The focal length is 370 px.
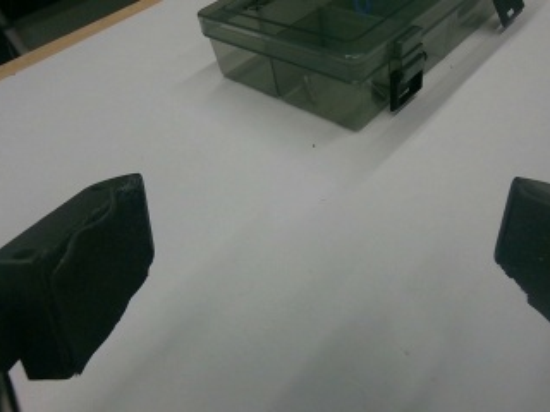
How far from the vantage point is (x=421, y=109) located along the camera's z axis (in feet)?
0.699

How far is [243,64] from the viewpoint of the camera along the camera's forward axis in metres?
0.248

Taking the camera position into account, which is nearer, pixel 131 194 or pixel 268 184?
pixel 131 194

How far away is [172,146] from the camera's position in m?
0.232

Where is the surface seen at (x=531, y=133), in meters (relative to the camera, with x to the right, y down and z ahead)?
(0.133, -0.038, 0.184)

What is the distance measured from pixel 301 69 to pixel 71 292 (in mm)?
177

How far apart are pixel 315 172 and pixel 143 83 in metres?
0.178

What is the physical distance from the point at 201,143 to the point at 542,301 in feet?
0.632

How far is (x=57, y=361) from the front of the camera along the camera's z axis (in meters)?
0.067

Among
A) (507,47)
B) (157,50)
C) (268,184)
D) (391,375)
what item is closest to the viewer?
(391,375)

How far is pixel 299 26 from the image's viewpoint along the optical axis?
222 millimetres

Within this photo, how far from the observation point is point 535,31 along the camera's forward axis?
24.6 centimetres

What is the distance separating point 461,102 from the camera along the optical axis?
21.0 centimetres

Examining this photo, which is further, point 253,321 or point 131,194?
point 253,321

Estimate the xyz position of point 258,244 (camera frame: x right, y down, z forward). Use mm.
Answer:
(-7, 18, 170)

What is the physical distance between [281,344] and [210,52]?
0.255 meters

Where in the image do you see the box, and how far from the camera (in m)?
(337,47), 0.185 m

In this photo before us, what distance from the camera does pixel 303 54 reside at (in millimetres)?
197
